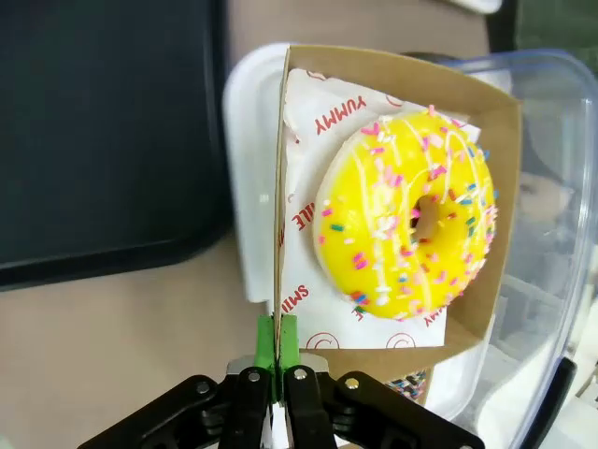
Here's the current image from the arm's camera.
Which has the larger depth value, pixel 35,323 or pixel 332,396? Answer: pixel 35,323
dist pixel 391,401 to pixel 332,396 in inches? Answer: 0.7
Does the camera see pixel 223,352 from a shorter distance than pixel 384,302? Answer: Nope
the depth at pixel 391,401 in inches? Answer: 3.4
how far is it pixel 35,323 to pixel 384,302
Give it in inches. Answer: 11.1
